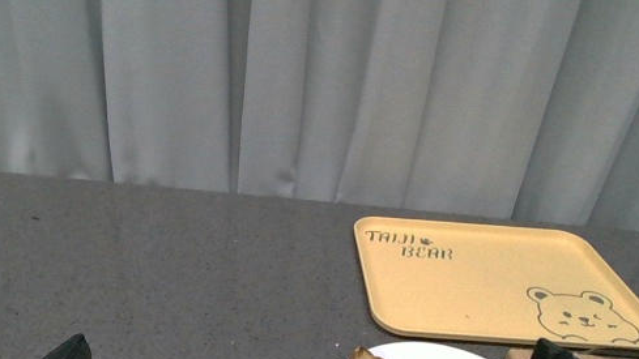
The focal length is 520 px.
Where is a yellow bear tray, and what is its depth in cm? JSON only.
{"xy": [443, 280], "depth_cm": 61.2}
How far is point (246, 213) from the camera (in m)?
0.72
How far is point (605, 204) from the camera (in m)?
0.74
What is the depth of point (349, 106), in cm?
68.2
